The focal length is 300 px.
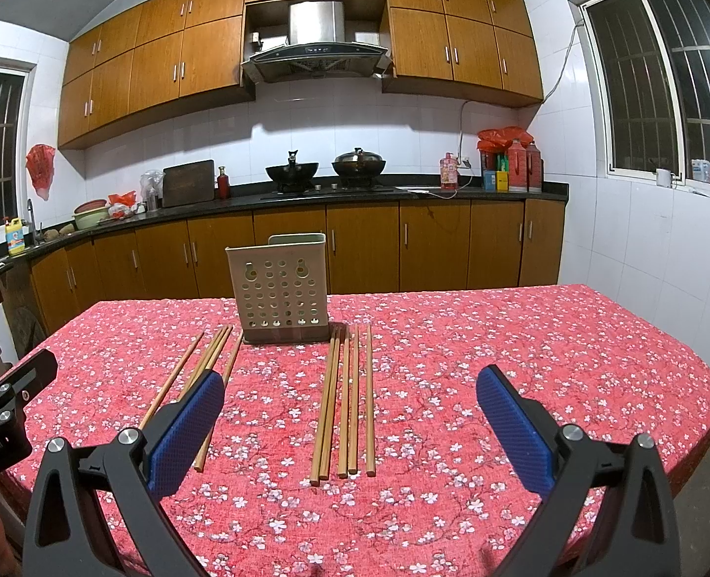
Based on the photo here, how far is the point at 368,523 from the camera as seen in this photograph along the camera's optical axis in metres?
0.170

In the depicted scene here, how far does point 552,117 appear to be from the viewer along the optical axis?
4.909 feet

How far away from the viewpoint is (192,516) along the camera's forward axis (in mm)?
159

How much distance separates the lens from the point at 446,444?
0.778ft

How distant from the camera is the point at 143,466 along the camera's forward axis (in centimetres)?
5.3

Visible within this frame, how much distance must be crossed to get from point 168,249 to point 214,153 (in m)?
0.804

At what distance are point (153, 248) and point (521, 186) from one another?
229.1 cm

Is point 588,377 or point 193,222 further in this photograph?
point 193,222

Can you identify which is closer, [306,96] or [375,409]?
[375,409]

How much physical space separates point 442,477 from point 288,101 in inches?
84.46

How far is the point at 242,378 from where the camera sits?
33.5cm

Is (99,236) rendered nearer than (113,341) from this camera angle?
No

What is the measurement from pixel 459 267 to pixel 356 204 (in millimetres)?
677

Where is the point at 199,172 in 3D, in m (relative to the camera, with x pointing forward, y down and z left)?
(1.786, -0.796, 1.072)

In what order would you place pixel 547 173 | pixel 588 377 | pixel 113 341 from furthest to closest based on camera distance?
1. pixel 547 173
2. pixel 113 341
3. pixel 588 377

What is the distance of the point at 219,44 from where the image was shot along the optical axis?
4.040ft

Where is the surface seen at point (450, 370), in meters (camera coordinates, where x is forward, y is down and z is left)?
(0.343, 0.099, -0.114)

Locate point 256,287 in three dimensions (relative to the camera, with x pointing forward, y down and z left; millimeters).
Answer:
(387, -2, 130)

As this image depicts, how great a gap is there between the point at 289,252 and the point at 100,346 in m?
0.381

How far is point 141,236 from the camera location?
1.390 meters

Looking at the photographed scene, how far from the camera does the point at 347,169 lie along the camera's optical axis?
1.635m

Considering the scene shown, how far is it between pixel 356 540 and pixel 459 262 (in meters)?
1.625

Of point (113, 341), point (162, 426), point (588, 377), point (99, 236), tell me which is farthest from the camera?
point (99, 236)
